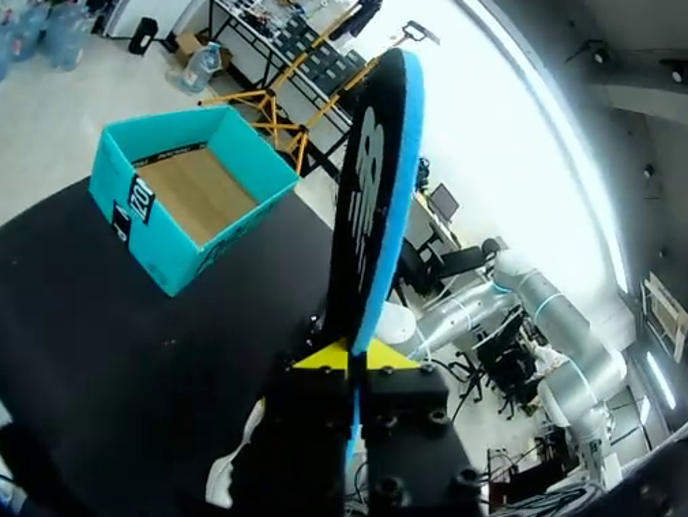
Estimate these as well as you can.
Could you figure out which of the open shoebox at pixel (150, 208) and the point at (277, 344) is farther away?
The point at (277, 344)
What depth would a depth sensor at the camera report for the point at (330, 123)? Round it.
302 centimetres
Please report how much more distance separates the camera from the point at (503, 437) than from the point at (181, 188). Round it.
230 centimetres
